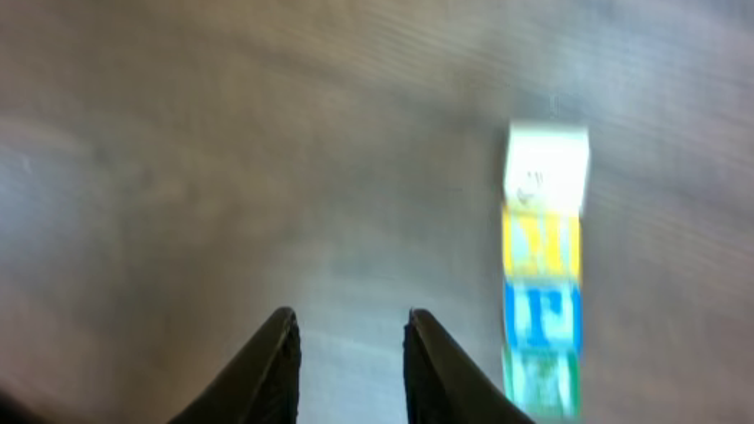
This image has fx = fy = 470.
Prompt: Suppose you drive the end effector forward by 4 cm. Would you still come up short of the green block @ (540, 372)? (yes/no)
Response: Yes

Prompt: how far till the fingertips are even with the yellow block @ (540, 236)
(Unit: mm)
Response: 95

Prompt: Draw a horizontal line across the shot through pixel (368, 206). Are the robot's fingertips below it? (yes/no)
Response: Yes

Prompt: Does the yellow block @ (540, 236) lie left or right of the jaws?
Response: right

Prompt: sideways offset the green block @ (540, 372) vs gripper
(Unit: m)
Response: 0.085 right

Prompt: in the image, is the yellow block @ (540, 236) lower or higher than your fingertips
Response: Higher

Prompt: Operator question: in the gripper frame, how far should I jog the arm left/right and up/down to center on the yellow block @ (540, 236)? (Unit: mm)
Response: 81 right; 39 down

